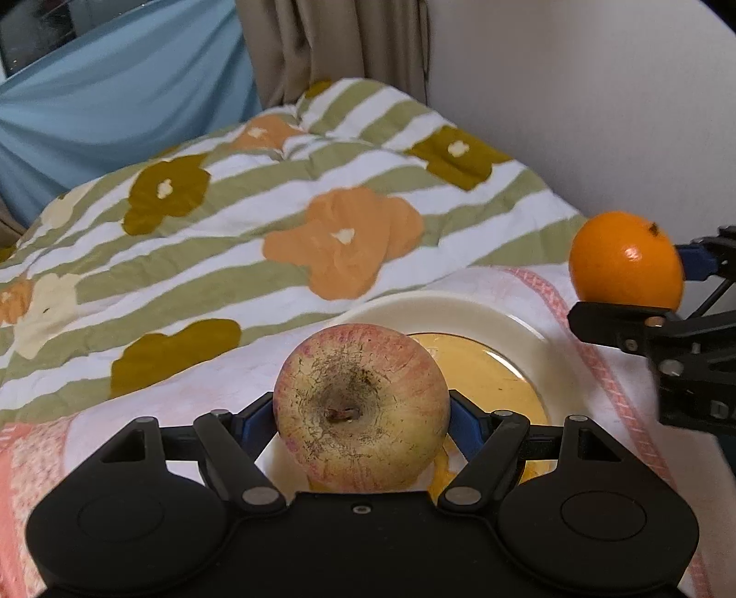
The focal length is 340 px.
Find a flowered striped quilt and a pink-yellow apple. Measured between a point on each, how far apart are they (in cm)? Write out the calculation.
Flowered striped quilt: pixel (276, 221), depth ≈ 61.8 cm
Pink-yellow apple: pixel (362, 407), depth ≈ 11.9 cm
Gap in the image plane ≈ 27.1 cm
Depth gap = 61.8 - 11.9 = 49.9 cm
Straight-line distance = √(gap in the image plane² + depth gap²) = √(27.1² + 49.9²) = 56.8 cm
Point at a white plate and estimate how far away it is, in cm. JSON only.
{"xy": [460, 308], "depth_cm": 23.7}
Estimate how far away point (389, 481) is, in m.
0.114
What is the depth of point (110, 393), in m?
0.451
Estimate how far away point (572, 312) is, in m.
0.133
